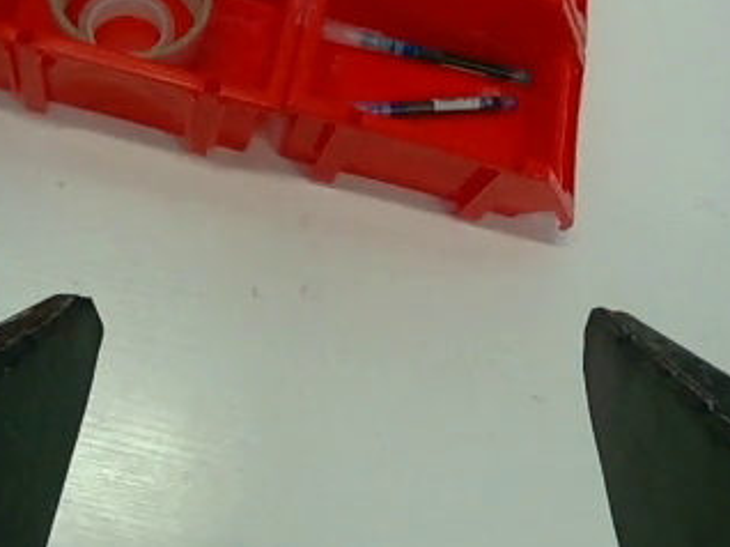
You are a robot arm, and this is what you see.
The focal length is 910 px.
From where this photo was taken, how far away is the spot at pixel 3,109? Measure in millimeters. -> 476 millimeters
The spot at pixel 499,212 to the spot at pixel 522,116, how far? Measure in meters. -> 0.068 meters
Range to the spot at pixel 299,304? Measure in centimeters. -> 48.9 centimeters
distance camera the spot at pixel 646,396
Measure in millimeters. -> 116 millimeters
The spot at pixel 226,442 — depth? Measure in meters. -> 0.458 meters
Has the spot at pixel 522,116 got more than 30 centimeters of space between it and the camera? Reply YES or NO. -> YES
